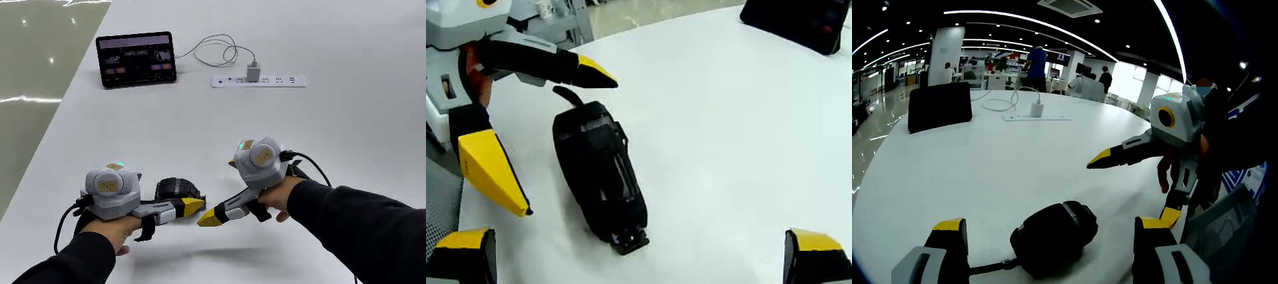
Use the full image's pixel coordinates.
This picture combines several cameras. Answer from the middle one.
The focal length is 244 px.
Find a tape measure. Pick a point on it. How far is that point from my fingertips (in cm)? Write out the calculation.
Where the fingertips would meet: pixel (639, 231), depth ≈ 12.5 cm
Tape measure: pixel (601, 176), depth ≈ 14.6 cm
Ahead = object depth - fingertip depth = 14.6 - 12.5 = 2.1 cm
Right of the fingertips ≈ -2.3 cm
Down from the fingertips ≈ -2.7 cm
Straight-line distance = √(ahead² + right² + down²) = √(2.1² + (-2.3)² + (-2.7)²) = 4.1 cm
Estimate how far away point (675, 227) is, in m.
0.17
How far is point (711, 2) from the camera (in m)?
3.11
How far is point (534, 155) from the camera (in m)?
0.27
